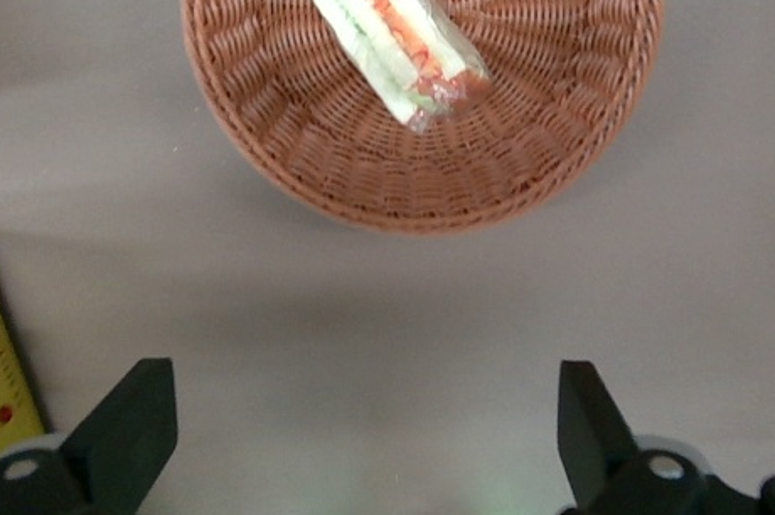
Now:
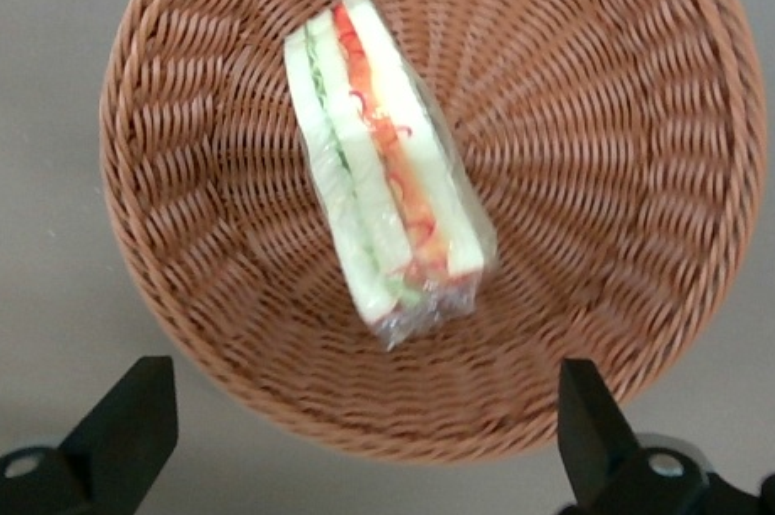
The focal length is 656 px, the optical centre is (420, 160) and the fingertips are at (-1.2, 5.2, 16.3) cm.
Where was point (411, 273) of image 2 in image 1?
[421, 84]
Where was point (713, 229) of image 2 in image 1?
[635, 7]
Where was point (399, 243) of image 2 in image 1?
[407, 67]
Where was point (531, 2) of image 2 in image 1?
out of view
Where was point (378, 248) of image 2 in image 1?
[396, 76]
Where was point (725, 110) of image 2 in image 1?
out of view
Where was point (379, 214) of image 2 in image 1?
[390, 54]
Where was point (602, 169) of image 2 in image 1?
out of view
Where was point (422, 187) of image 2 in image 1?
[414, 30]
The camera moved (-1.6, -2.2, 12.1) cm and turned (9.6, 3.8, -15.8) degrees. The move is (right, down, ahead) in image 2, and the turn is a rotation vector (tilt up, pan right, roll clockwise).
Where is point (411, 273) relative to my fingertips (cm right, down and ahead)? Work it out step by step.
In image 1: (421, 84)
Lens distortion: small
Corrected for the turn = (421, 84) rotated by (-9.6, -3.8, 15.8) degrees = (384, 190)
Shift in y = 190 - 273 = -83 px
Pixels from centre = 190 - 160 = 30 px
Depth = (focal length · move down - pixels from centre · move ahead) / shift = (656 · (-2.2) - 30 · 12.1) / (-83) = (-1443.2 - 363) / (-83) = -1806.2 / (-83) = 21.8 cm
Right of the camera = (x - centre x) · depth / focal length = (411 - 420) · 21.8 / 656 = -0.3 cm
Down from the camera = (y - centre y) · depth / focal length = (273 - 160) · 21.8 / 656 = 3.8 cm
Offset = (right, down, depth) - fingertips = (-0.3, 3.8, 21.8) - (-1.2, 5.2, 16.3) = (0.9, -1.4, 5.5) cm
Between the fingers? no
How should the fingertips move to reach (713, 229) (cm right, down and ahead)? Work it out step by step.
In image 1: (635, 7)
Lens distortion: small
Corrected for the turn = (635, 7) rotated by (-9.6, -3.8, 15.8) degrees = (602, 176)
Shift in x = 602 - 713 = -111 px
Pixels from centre = 602 - 420 = 182 px
Depth = (focal length · move right - pixels from centre · move ahead) / shift = (656 · (-1.6) - 182 · 12.1) / (-111) = (-1049.6 - 2202.2) / (-111) = -3251.8 / (-111) = 29.3 cm
Right of the camera = (x - centre x) · depth / focal length = (713 - 420) · 29.3 / 656 = 13.1 cm
Down from the camera = (y - centre y) · depth / focal length = (229 - 160) · 29.3 / 656 = 3.1 cm
Offset = (right, down, depth) - fingertips = (13.1, 3.1, 29.3) - (-1.2, 5.2, 16.3) = (14.3, -2.1, 13.0) cm
Between the fingers? no
